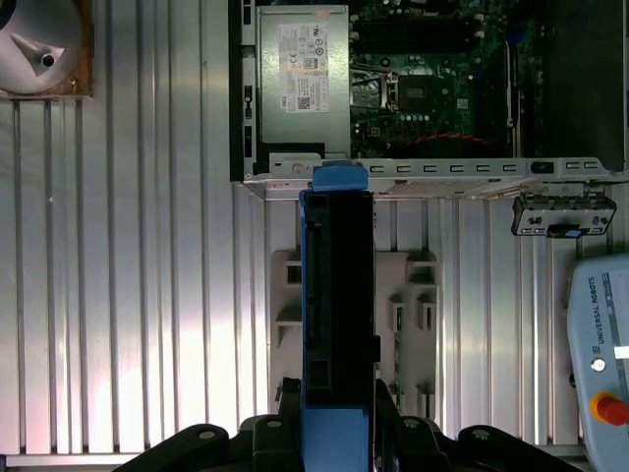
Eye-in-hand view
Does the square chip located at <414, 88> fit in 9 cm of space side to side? yes
